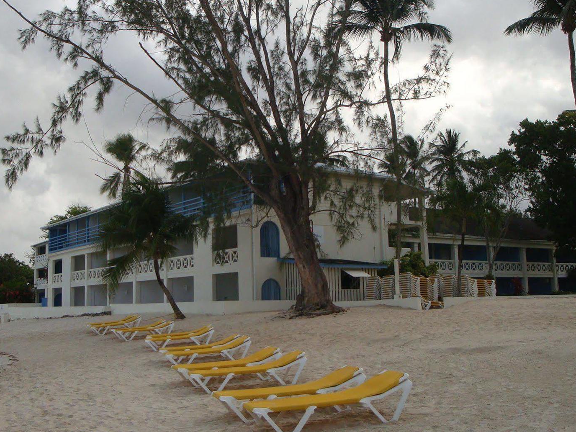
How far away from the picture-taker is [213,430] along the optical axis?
6.10 meters

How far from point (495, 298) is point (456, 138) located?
16.6 metres

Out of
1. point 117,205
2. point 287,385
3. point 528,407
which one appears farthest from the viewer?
point 117,205

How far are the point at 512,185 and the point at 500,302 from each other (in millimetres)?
16830

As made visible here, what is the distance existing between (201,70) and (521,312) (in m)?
10.2

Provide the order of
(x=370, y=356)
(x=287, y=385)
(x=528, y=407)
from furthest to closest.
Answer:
(x=370, y=356) > (x=287, y=385) > (x=528, y=407)

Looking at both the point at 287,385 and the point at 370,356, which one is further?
the point at 370,356

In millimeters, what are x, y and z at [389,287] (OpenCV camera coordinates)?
(3409, 2408, 20432)

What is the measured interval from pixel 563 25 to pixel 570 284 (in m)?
20.8

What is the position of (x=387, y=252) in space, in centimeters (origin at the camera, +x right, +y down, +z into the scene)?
(435, 161, 2668)

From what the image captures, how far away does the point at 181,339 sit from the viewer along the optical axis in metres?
12.5

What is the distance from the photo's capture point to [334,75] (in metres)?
17.0

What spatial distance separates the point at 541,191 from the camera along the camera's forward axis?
3681 centimetres

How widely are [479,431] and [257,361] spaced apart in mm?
3543

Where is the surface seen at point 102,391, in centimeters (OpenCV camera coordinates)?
(-271, 255, 851)

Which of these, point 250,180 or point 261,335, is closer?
point 261,335

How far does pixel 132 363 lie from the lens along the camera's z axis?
11393mm

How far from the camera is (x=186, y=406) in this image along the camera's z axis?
7.31m

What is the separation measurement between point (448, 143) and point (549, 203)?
322 inches

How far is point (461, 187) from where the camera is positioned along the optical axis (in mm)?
25531

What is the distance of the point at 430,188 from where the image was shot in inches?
785

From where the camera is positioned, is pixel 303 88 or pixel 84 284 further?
pixel 84 284

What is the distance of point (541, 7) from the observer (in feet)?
76.2
